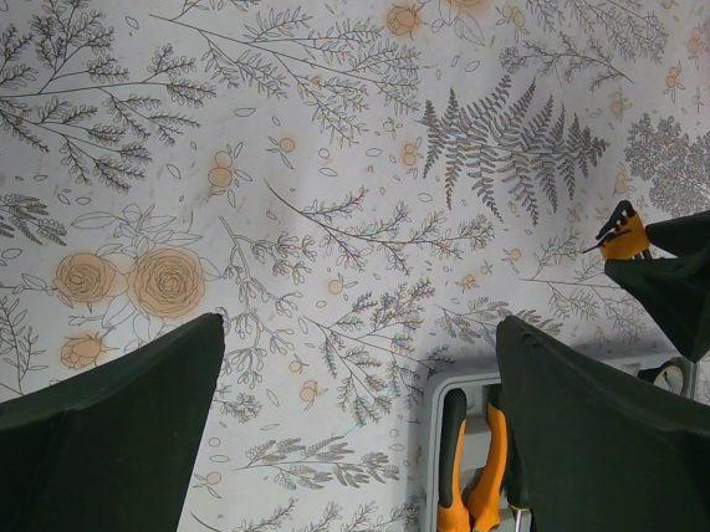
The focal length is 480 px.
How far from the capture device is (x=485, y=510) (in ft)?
1.083

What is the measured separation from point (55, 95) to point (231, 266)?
12.2 cm

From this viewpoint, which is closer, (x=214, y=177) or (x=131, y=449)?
(x=131, y=449)

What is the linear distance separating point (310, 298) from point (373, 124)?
113 millimetres

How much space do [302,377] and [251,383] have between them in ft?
0.102

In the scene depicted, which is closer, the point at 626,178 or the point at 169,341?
the point at 169,341

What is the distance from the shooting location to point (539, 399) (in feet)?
0.364

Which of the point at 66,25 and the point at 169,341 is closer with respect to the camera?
the point at 169,341

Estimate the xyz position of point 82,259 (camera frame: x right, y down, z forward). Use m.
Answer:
(-0.142, -0.004, 0.254)

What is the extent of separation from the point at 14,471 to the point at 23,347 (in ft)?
0.746

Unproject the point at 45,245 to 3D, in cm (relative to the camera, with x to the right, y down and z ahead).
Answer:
(-15.7, -1.0, 24.7)

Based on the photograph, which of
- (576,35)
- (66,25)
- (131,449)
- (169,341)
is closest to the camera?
(131,449)

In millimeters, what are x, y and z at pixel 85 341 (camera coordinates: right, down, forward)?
(-143, 40, 259)

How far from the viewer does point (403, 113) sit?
0.301 metres

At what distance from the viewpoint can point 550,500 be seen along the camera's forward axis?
10.5cm

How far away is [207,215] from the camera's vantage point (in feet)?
0.890

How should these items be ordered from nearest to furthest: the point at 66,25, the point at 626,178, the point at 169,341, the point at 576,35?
the point at 169,341, the point at 66,25, the point at 576,35, the point at 626,178

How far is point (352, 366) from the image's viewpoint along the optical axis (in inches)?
12.25

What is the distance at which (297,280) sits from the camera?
29.2 centimetres

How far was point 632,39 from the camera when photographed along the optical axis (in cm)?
35.3

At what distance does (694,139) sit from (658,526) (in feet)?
1.388

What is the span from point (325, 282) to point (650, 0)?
1.072 feet

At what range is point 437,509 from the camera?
320 millimetres
